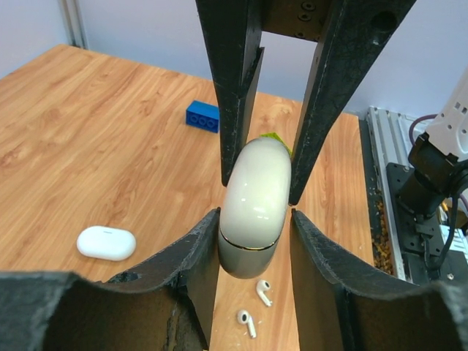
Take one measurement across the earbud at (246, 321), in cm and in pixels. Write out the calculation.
Physical span ≈ 2.9 cm
Edges: (238, 311), (255, 332)
Span in the image = sqrt((255 - 238)^2 + (332 - 311)^2) = 27 px
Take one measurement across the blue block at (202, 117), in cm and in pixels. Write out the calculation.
Physical span ≈ 4.5 cm
Edges: (200, 127), (207, 104)
Span in the image = sqrt((207 - 200)^2 + (127 - 104)^2) = 24 px
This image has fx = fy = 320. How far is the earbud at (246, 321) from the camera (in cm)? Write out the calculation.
Depth = focal length * physical span / span in the image = 320 * 2.9 / 27 = 34.4 cm
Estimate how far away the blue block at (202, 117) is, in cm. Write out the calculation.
Depth = focal length * physical span / span in the image = 320 * 4.5 / 24 = 60.0 cm
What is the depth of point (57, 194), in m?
0.434
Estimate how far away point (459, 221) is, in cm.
53.4
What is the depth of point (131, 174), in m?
0.483
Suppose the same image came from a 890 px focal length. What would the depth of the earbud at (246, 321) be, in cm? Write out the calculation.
Depth = focal length * physical span / span in the image = 890 * 2.9 / 27 = 95.6 cm
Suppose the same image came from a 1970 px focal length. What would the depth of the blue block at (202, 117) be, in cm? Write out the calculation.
Depth = focal length * physical span / span in the image = 1970 * 4.5 / 24 = 369.4 cm
